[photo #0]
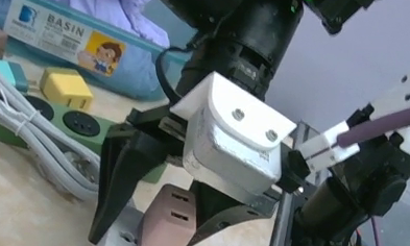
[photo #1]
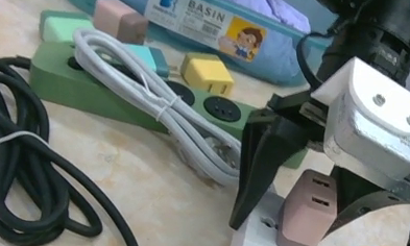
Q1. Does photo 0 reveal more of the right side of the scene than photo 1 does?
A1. Yes

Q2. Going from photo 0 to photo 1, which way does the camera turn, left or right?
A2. Left

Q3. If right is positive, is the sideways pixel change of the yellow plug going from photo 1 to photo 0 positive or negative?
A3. Negative

